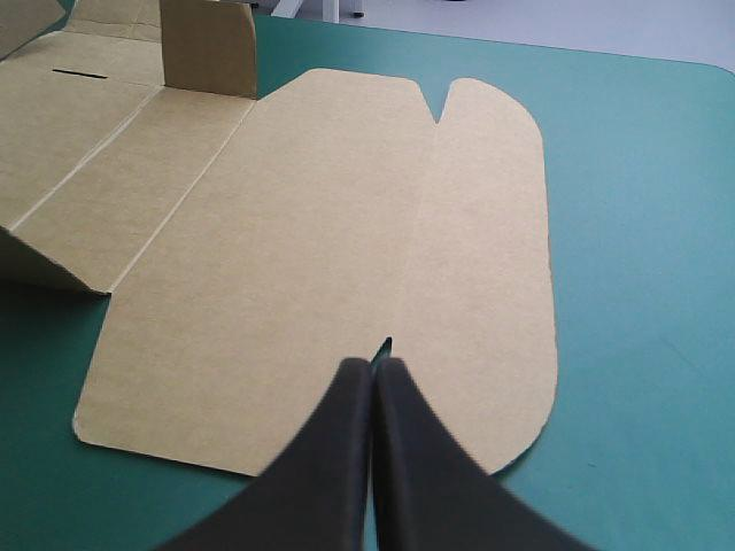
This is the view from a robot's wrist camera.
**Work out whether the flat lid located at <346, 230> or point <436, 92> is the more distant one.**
point <436, 92>

